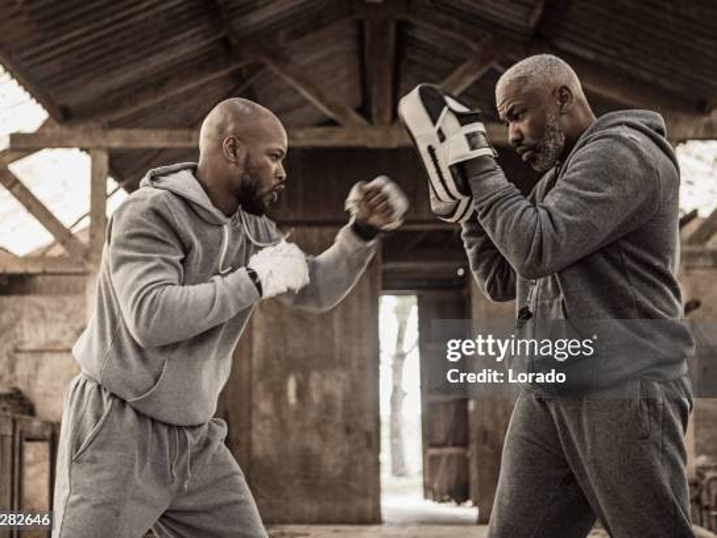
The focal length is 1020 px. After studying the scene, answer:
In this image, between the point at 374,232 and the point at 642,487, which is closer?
the point at 642,487

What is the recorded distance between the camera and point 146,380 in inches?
109

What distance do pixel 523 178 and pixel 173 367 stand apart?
912cm

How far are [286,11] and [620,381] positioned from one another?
7.51 m

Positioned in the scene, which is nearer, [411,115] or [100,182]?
[411,115]

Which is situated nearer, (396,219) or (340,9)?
(396,219)

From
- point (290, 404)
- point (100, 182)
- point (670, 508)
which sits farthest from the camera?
point (290, 404)

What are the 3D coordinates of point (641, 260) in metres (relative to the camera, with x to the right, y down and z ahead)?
(0.72, -0.02, 2.60)

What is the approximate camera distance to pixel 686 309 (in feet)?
32.4

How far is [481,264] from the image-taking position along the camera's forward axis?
3.04 m

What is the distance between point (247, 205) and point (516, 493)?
113 cm

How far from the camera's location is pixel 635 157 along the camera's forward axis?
254 centimetres

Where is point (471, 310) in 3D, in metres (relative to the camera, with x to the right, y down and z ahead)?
(1.28, 0.47, 11.62)

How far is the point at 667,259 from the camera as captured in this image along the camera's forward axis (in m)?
2.63

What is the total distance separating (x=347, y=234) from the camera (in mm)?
3150

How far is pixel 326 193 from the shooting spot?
37.9 feet

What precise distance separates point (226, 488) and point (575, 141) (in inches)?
55.0

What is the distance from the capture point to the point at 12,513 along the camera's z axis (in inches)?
269

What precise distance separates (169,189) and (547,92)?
109cm

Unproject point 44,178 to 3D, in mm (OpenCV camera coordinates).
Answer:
(-3408, -979, 11078)

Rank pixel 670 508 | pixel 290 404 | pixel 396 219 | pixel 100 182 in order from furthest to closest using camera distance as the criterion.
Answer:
pixel 290 404, pixel 100 182, pixel 396 219, pixel 670 508

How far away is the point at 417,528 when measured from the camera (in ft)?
34.6

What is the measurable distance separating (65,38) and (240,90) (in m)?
2.65
